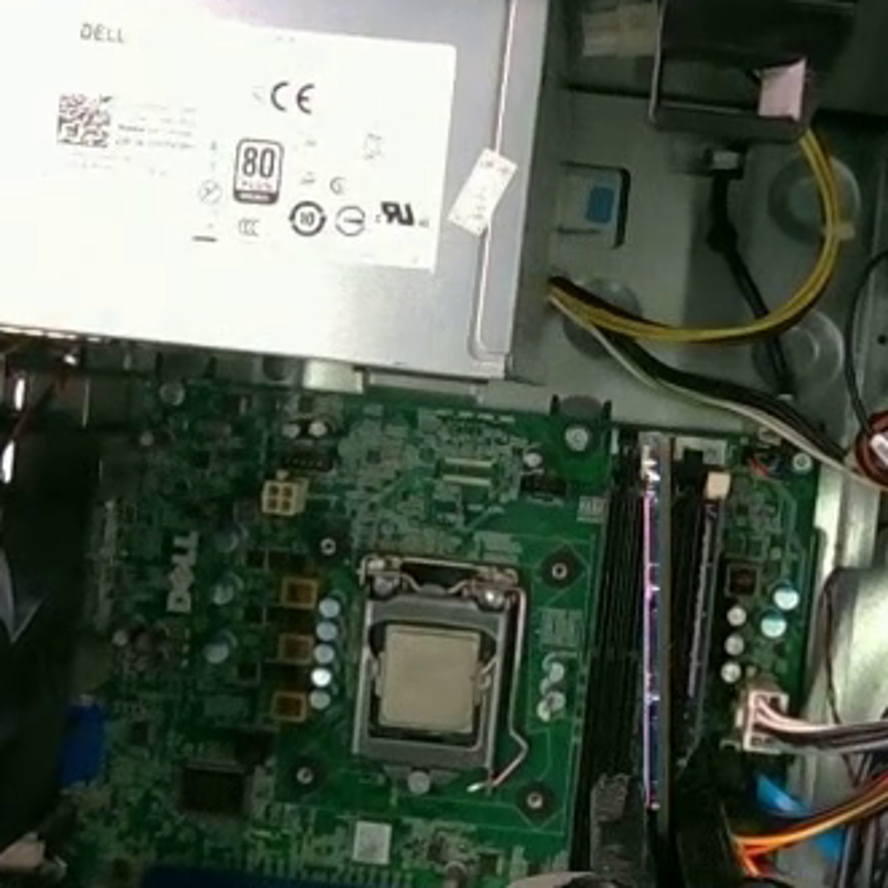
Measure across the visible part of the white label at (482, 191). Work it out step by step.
Real size: about 1.5 cm
Edges: (464, 226), (502, 156)
Size in pixels = sqrt((502 - 464)^2 + (226 - 156)^2) = 80 px
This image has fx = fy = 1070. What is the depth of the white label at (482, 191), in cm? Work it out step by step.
Distance = focal length * real size / size in pixels = 1070 * 1.5 / 80 = 20.1 cm
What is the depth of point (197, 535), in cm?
34.3
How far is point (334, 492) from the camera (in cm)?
34.3
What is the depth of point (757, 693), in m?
0.320
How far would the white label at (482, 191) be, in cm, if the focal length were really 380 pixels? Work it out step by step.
Distance = focal length * real size / size in pixels = 380 * 1.5 / 80 = 7.1 cm
